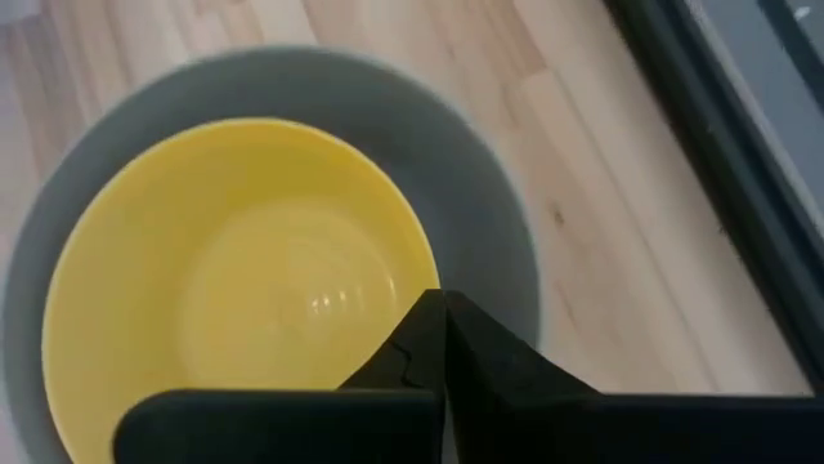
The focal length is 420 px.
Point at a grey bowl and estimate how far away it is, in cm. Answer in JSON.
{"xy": [501, 221], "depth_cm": 14.5}
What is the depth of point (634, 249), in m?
0.179
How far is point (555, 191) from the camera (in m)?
0.183
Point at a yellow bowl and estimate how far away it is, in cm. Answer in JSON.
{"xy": [245, 284], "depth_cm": 14.2}
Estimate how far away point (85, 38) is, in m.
0.195
